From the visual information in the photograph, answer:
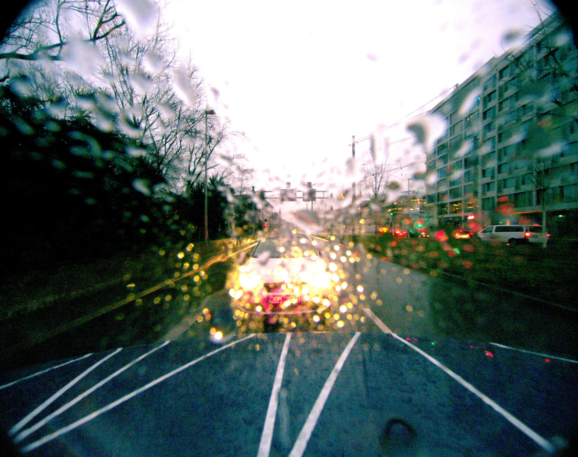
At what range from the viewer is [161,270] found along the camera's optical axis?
23.7 feet

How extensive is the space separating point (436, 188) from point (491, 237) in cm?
4423

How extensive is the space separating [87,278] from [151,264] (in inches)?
82.7

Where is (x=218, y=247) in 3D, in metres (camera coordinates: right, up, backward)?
(-4.53, -1.07, -12.86)

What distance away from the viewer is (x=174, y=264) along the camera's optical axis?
806cm

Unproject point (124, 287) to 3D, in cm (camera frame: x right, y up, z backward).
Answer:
(-458, -155, -562)

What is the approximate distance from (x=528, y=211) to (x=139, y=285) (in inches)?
1979

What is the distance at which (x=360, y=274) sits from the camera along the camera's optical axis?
7.09 metres

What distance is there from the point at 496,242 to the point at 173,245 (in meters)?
26.8

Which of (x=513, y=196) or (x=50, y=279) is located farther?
(x=513, y=196)

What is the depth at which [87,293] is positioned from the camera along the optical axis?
15.0 feet

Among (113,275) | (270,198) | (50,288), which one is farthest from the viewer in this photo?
(270,198)

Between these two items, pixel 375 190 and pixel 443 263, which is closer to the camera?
pixel 443 263

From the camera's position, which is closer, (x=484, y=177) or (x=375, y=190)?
(x=375, y=190)

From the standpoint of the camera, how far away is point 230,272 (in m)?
8.07

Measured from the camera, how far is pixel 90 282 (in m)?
4.69

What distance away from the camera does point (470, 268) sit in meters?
7.09

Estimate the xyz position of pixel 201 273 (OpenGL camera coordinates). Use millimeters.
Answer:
(-3573, -1690, -8129)

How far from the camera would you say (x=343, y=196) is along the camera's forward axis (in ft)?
78.9

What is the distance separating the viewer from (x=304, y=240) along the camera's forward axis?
5.43 metres

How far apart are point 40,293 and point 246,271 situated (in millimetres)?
5402

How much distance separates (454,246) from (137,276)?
19.2 metres

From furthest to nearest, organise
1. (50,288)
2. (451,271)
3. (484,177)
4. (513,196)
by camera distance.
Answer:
(484,177), (513,196), (451,271), (50,288)
